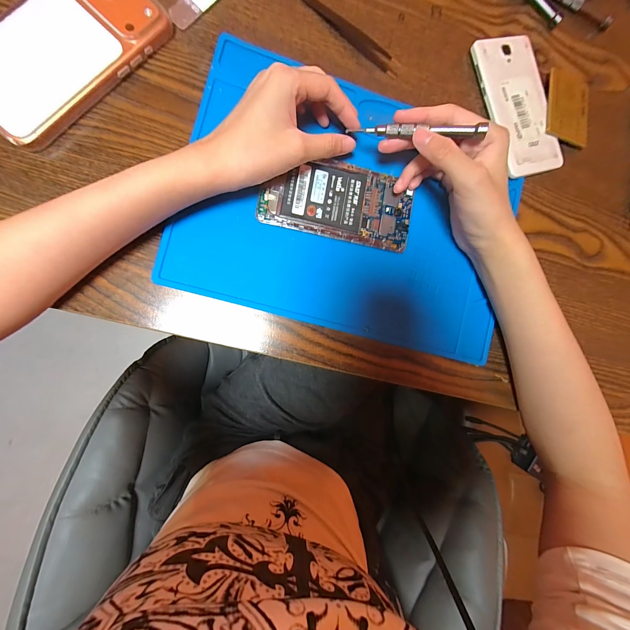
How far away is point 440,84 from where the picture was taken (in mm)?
282

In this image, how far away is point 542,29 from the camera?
305 millimetres

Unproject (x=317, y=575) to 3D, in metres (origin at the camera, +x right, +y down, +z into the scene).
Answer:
(0.002, 0.217, 0.230)

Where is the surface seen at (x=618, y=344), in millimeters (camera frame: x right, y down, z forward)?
(336, 33, 306)

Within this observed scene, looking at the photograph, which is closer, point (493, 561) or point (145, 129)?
point (145, 129)

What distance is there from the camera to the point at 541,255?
0.298 m

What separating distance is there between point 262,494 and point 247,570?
13.5 cm

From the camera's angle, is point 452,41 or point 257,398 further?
point 257,398

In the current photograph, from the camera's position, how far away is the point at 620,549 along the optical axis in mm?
207

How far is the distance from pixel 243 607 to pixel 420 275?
0.271m

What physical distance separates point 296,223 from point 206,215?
0.077m

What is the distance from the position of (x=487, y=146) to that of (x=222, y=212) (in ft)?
0.725

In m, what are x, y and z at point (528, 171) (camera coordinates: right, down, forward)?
(0.220, -0.148, 0.285)

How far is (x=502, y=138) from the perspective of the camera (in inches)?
8.37

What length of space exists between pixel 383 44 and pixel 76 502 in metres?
0.641

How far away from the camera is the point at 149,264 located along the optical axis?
23.4cm

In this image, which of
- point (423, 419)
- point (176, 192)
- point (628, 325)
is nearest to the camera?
point (176, 192)

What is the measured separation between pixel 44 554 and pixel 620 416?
686 mm

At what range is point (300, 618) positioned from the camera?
15.2 centimetres

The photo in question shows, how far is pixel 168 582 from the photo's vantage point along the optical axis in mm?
182

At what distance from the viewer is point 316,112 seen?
0.815 ft

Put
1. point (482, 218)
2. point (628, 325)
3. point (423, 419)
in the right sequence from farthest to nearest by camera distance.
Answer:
point (423, 419) > point (628, 325) > point (482, 218)

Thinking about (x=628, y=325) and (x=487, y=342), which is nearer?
(x=487, y=342)
